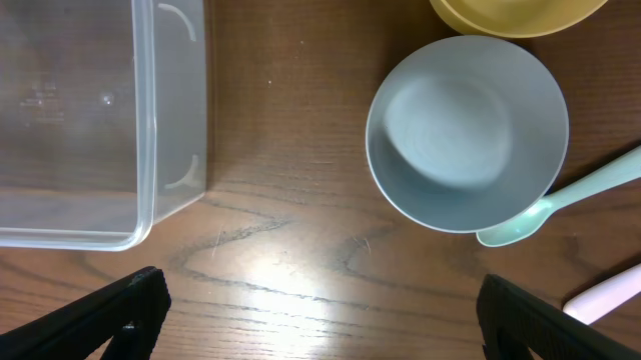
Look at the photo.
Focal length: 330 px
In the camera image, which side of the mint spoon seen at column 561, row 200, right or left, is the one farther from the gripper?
right

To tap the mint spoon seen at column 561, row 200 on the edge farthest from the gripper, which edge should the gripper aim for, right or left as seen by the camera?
right

